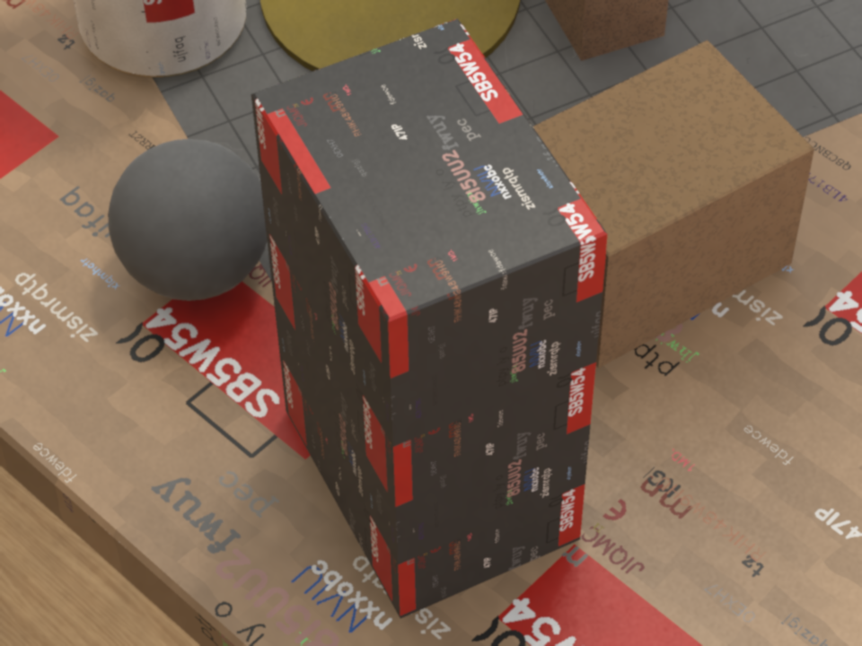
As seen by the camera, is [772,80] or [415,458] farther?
[772,80]

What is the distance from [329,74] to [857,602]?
9.74 inches

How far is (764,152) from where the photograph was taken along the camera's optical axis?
0.747 metres

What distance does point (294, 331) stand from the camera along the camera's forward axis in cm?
70.1

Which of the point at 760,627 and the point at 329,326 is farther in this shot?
the point at 760,627

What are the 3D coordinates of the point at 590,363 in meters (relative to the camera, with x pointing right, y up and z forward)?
(0.047, -0.012, 0.649)

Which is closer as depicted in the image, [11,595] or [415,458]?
[415,458]

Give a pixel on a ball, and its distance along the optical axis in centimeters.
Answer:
[188, 219], 75.0 centimeters

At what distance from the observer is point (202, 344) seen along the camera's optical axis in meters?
0.782

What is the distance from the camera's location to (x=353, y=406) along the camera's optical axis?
0.662 metres

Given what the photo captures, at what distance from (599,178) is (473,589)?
5.63 inches

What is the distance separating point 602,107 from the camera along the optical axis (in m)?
0.759

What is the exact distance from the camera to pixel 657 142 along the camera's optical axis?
0.750 meters

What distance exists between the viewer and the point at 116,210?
0.763m

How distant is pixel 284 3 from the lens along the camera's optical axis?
2.869 ft

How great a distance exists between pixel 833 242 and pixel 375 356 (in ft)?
0.840

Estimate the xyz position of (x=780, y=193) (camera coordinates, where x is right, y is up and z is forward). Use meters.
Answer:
(0.120, 0.044, 0.757)

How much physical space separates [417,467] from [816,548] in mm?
158
